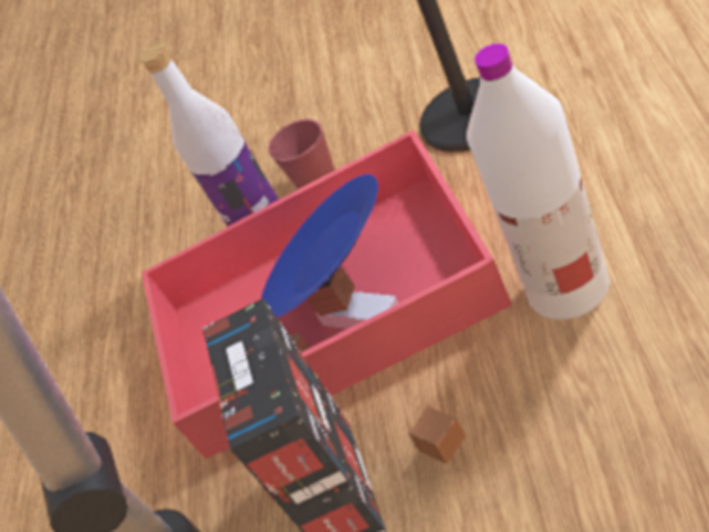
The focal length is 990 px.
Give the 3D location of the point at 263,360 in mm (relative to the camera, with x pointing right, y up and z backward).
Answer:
(-79, -82, -847)

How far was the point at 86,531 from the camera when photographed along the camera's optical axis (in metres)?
0.88

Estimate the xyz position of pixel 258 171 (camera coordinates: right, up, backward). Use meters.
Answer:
(-0.120, 0.116, -1.222)

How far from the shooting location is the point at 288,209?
4.020ft

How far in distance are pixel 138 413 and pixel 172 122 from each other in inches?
13.69

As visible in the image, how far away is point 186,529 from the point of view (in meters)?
0.99

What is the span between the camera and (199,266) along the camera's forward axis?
124.0 cm

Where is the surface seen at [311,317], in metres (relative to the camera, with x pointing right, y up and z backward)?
(-0.052, -0.061, -1.170)

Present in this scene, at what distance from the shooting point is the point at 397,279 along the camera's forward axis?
1.16 meters

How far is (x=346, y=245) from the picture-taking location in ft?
3.55

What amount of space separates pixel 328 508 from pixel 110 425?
0.40 metres

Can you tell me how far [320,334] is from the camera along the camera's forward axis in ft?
3.76

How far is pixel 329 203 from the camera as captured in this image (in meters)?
1.19

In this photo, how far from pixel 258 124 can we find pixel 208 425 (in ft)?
1.89

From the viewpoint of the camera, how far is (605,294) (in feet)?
3.40
